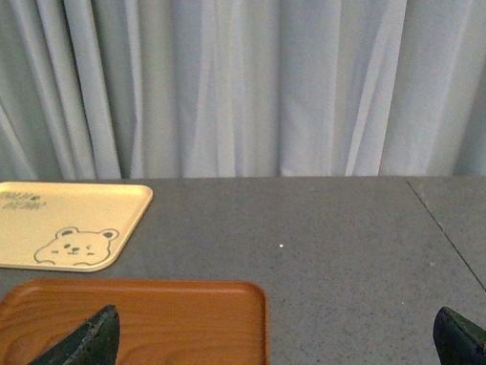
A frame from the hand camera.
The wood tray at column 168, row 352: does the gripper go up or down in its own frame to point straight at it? down
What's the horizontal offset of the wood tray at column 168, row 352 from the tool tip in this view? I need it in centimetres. 8.6 cm to the left
